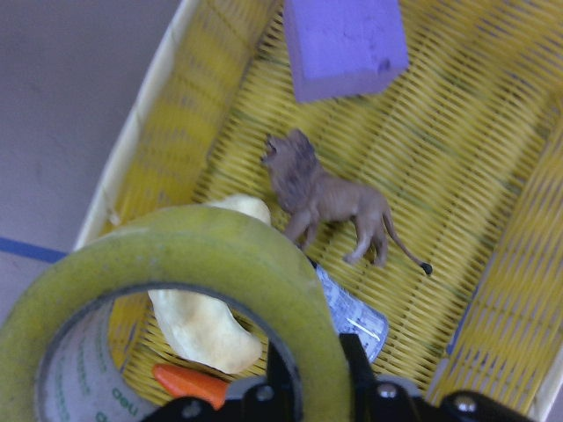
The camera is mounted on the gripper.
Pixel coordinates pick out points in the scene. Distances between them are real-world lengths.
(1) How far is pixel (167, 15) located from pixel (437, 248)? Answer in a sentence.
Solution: The straight-line distance between pixel (167, 15) and pixel (437, 248) is 25.4 centimeters.
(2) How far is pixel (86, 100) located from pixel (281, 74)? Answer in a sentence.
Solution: The straight-line distance between pixel (86, 100) and pixel (281, 74) is 14.0 centimeters.
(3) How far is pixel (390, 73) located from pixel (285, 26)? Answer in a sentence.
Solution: The straight-line distance between pixel (390, 73) and pixel (285, 26) is 7.7 centimeters.
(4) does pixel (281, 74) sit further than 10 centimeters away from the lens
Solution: yep
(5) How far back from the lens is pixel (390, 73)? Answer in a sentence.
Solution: The camera sees pixel (390, 73) at a depth of 23.8 centimeters.
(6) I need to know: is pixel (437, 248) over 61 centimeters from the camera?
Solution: nope
